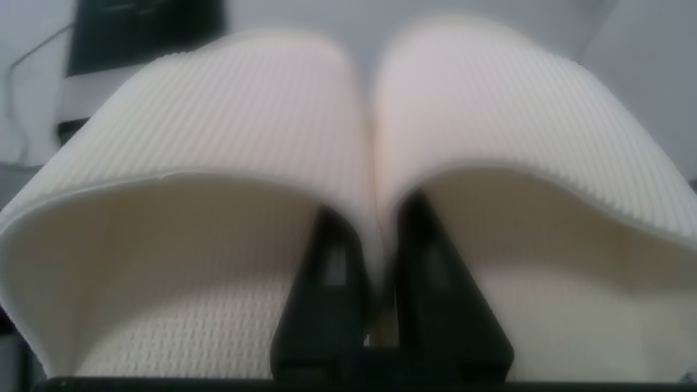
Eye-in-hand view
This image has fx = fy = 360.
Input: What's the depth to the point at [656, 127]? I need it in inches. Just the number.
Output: 20.4
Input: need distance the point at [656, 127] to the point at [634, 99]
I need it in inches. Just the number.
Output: 2.2
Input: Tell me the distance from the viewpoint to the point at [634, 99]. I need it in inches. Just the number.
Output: 21.4
